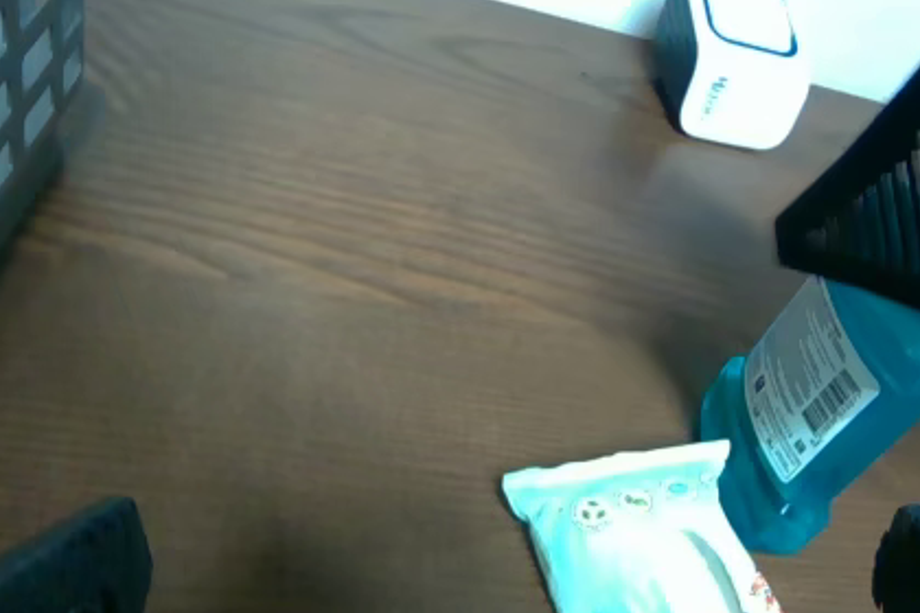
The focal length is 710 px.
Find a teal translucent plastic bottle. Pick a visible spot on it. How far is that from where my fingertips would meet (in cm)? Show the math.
Where the fingertips would meet: pixel (524, 549), depth ≈ 9.5 cm
Teal translucent plastic bottle: pixel (855, 364), depth ≈ 22.2 cm
Forward = object depth − fingertip depth = 22.2 − 9.5 = 12.7 cm
Right of the fingertips ≈ 10.2 cm
Down from the fingertips ≈ -1.3 cm
Straight-line distance = √(forward² + right² + down²) = √(12.7² + 10.2² + (-1.3)²) = 16.3 cm
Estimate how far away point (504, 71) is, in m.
0.48
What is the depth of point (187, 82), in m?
0.37
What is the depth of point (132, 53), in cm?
37.2
